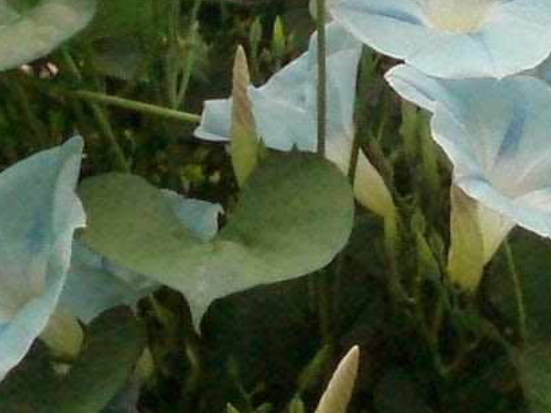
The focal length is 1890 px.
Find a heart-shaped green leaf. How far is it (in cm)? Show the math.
Location: (247, 244)
Endpoints: (82, 241), (352, 217)
Apparent span = √((352 − 82)² + (241 − 217)²) = 271 px
True span ≈ 6.7 cm
Distance = focal length × true span ÷ apparent span = 1890 × 6.7 ÷ 271 = 46.7 cm
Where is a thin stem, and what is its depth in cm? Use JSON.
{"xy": [321, 63], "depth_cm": 48.8}
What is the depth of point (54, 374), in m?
0.497
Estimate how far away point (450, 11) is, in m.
0.517
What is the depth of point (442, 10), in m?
0.515
